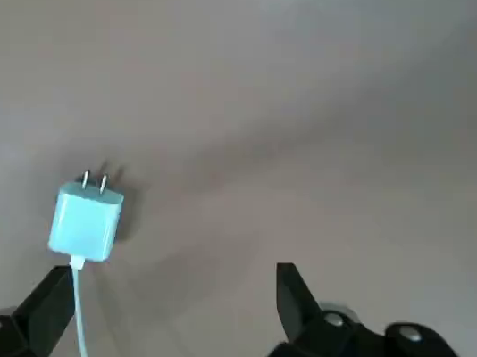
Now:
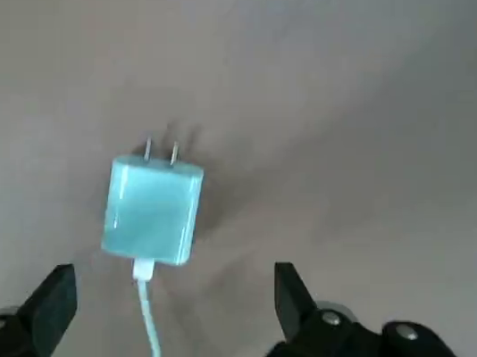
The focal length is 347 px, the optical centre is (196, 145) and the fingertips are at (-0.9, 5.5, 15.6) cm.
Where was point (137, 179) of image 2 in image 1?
[74, 205]
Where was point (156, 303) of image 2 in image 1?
[84, 285]
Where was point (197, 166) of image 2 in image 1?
[120, 193]
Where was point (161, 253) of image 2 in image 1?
[89, 253]
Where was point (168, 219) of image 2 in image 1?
[94, 231]
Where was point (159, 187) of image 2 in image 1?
[89, 211]
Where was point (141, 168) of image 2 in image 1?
[78, 196]
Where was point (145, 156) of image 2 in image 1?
[82, 185]
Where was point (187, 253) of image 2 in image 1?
[108, 254]
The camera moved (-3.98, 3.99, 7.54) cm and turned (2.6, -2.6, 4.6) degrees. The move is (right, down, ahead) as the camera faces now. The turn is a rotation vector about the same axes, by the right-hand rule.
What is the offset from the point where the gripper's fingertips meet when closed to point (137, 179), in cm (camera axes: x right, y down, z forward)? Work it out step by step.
Same point in image 1: (74, 205)
Lens distortion: small
Without the rotation = (74, 205) rotated by (-2.6, 2.6, -4.6) degrees = (96, 229)
Disparity in y = 229 − 179 = 50 px
Pixels from centre = 229 − 145 = 84 px
Depth = (focal length × move down − pixels from centre × move ahead) / disparity = (347 × 3.99 − 84 × 7.54) / 50 = (1384.53 − 633.36) / 50 = 751.17 / 50 = 15.0 cm
Right of the camera = (x − centre x) × depth / focal length = (137 − 196) × 15.0 / 347 = -2.6 cm
Down from the camera = (y − centre y) × depth / focal length = (179 − 145) × 15.0 / 347 = 1.5 cm
From the fingertips = (right, down, depth) − fingertips = (-2.6, 1.5, 15.0) − (-0.9, 5.5, 15.6) = (-1.7, -4.0, -0.6) cm
If I closed now, would that point be between the fingertips? no
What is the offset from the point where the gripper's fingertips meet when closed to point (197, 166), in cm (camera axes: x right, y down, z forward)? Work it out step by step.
Same point in image 1: (120, 193)
Lens distortion: small
Without the rotation = (120, 193) rotated by (-2.6, 2.6, -4.6) degrees = (141, 214)
Disparity in x = 141 − 197 = -56 px
Pixels from centre = 141 − 196 = -55 px
Depth = (focal length × move right − pixels from centre × move ahead) / disparity = (347 × (-3.98) − (-55) × 7.54) / (-56) = (-1381.06 − (-414.7)) / (-56) = -966.36 / (-56) = 17.3 cm
Right of the camera = (x − centre x) × depth / focal length = (197 − 196) × 17.3 / 347 = 0.0 cm
Down from the camera = (y − centre y) × depth / focal length = (166 − 145) × 17.3 / 347 = 1.0 cm
From the fingertips = (right, down, depth) − fingertips = (0.0, 1.0, 17.3) − (-0.9, 5.5, 15.6) = (0.9, -4.5, 1.7) cm
If I closed now, would that point be between the fingertips? no
